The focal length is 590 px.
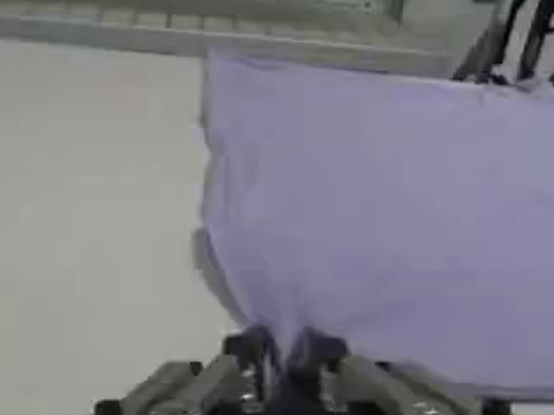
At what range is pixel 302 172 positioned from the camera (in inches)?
14.95

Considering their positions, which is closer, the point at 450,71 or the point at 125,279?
the point at 125,279

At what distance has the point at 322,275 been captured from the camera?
0.281 metres

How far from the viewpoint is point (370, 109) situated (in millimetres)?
510

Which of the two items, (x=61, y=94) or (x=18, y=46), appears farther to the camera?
(x=18, y=46)

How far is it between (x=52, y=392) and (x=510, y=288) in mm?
217

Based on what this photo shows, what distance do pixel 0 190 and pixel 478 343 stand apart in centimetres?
25.3

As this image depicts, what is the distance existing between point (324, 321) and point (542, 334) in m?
0.099

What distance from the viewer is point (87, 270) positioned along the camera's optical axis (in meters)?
0.262

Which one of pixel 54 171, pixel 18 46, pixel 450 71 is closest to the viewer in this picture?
pixel 54 171

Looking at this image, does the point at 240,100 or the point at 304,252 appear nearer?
the point at 304,252

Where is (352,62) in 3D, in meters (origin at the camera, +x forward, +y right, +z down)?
(0.994, 0.126, -0.244)

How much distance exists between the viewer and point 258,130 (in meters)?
0.431

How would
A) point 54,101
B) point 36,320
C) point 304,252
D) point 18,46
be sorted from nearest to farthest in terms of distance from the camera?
point 36,320 → point 304,252 → point 54,101 → point 18,46

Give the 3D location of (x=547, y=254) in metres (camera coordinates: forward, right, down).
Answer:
(0.330, 0.149, 0.026)

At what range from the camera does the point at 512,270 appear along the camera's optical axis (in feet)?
1.017

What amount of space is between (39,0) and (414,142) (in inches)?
33.37

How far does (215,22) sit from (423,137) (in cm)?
69.0

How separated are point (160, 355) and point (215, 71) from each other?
0.362 meters

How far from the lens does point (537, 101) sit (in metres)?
0.601

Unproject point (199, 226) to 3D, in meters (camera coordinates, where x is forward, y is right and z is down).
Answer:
(0.310, -0.041, 0.010)

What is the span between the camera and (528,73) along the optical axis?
1.142 meters

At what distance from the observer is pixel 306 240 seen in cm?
30.8
